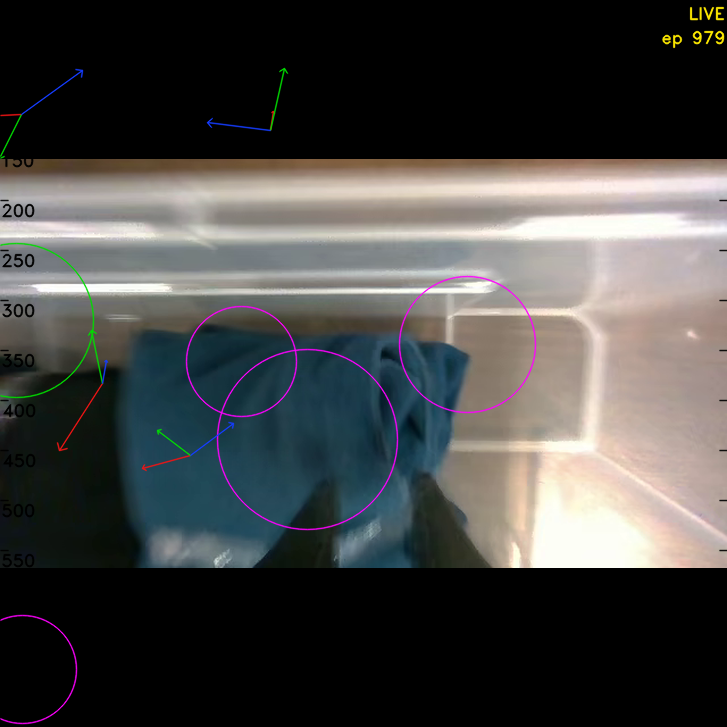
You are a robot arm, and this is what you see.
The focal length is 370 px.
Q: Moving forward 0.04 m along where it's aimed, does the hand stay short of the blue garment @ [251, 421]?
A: Nope
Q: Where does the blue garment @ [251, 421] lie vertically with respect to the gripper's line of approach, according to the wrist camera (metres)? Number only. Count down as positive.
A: -0.004
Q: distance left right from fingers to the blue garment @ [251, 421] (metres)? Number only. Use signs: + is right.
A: -0.035
